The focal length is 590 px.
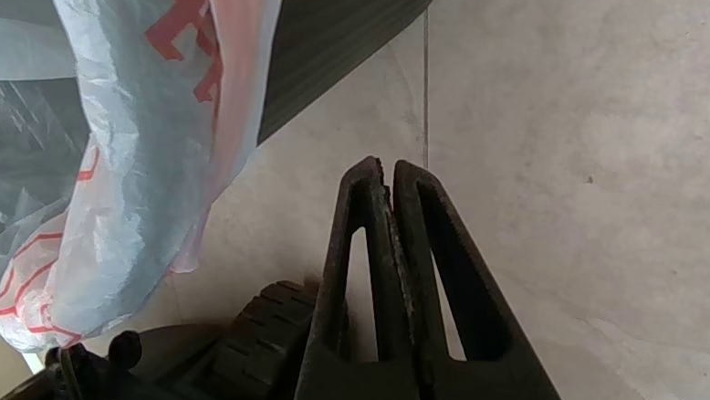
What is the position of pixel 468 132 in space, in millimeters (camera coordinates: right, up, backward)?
(75, 45, -393)

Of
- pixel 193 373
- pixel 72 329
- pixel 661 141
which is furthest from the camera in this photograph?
pixel 193 373

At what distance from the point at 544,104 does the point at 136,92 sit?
0.29 meters

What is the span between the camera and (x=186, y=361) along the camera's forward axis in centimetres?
46.7

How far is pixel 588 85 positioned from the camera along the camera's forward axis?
0.34 meters

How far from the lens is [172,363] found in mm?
459

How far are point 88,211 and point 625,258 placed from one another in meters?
0.34

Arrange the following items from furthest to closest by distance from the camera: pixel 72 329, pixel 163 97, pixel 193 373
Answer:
pixel 193 373, pixel 72 329, pixel 163 97

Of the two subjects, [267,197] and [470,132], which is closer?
[470,132]

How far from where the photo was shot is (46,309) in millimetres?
178

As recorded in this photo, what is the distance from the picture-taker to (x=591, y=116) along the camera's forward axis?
13.68 inches

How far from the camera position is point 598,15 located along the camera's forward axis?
31.9 centimetres

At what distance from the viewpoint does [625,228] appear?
37.1 centimetres

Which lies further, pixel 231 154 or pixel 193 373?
pixel 193 373

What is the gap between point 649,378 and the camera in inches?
16.35

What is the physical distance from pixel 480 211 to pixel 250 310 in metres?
0.20

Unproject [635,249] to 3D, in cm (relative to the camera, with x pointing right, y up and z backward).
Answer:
(17.7, -3.1, -37.4)

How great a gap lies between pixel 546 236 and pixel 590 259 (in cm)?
3.2

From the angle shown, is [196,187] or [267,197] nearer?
[196,187]

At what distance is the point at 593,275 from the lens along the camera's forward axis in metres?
0.40

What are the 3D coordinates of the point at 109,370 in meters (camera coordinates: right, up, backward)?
(-0.172, -0.119, -0.407)

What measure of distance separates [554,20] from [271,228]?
12.10 inches

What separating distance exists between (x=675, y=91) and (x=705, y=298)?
13.6cm
